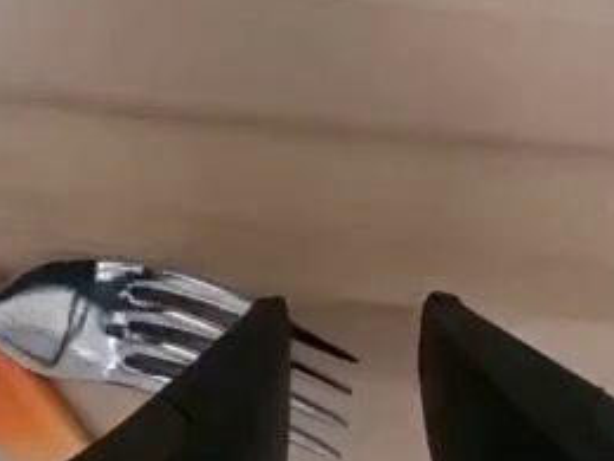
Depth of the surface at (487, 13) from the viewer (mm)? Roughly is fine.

107

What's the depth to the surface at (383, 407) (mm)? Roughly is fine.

127

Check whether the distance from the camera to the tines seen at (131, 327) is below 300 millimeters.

yes

